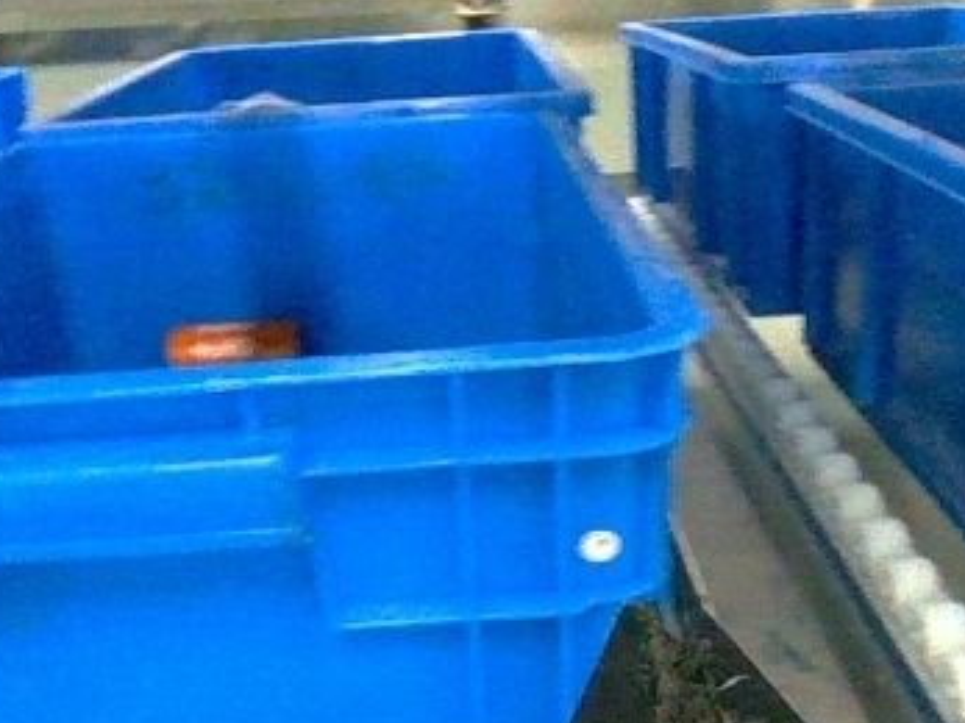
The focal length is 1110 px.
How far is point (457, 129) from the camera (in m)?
0.67
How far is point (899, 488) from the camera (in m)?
0.61
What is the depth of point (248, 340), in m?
0.66
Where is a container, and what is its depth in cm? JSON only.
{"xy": [104, 515], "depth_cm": 27.4}
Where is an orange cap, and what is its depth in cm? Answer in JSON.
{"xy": [237, 340], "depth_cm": 66.3}
